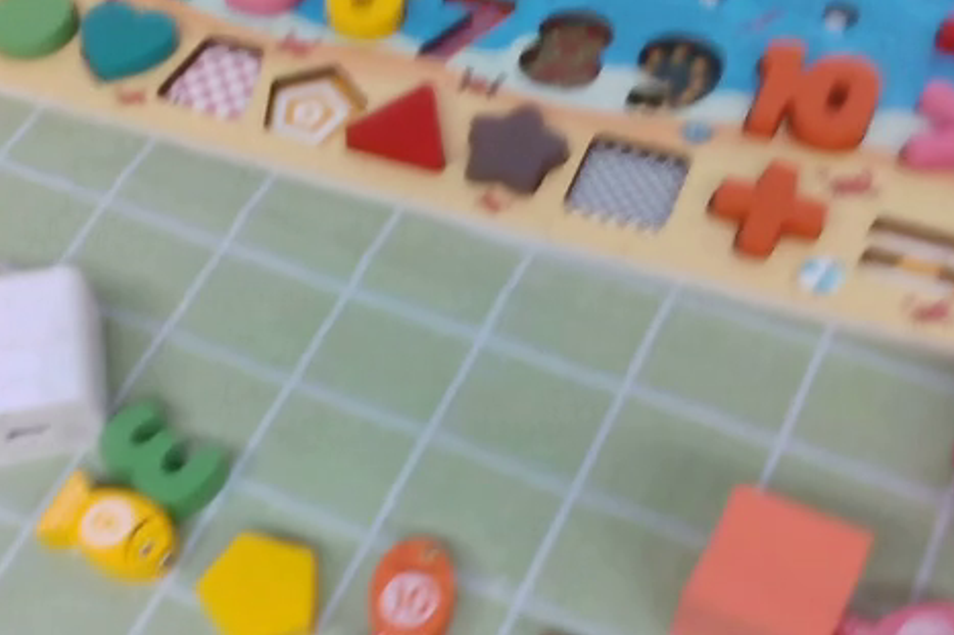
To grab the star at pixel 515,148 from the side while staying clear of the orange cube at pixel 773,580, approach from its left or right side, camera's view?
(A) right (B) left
(B)
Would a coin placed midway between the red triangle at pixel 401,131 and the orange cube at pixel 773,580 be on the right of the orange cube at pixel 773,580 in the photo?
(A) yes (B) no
(B)
